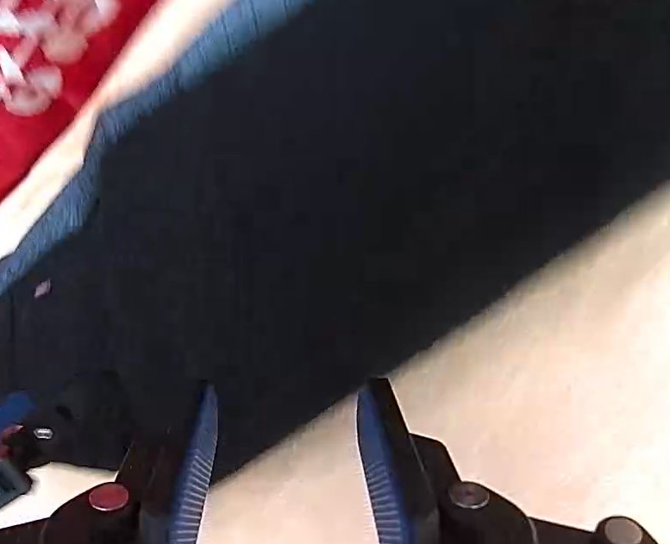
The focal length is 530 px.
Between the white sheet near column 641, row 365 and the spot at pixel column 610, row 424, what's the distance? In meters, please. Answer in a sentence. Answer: The estimated distance from the spot at pixel column 610, row 424 to the white sheet near column 641, row 365 is 0.019 m.
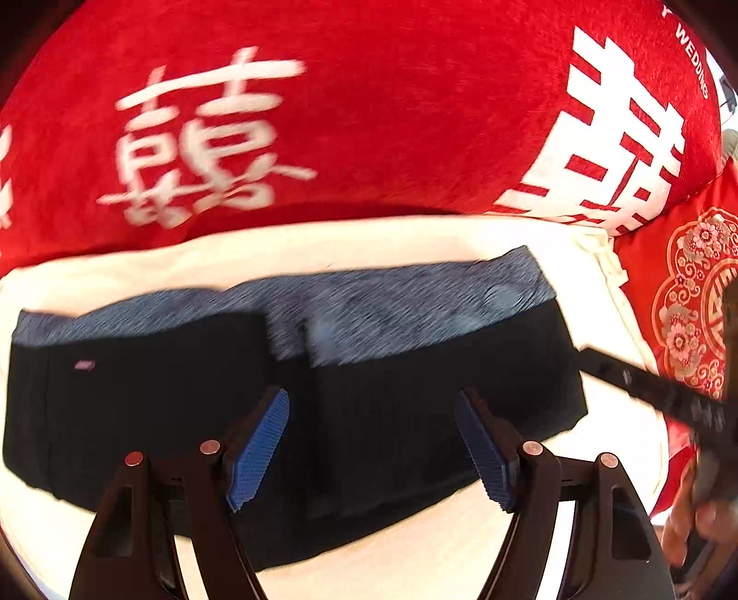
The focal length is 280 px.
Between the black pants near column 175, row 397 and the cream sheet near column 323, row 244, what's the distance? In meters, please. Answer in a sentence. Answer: The estimated distance from the cream sheet near column 323, row 244 to the black pants near column 175, row 397 is 0.181 m.
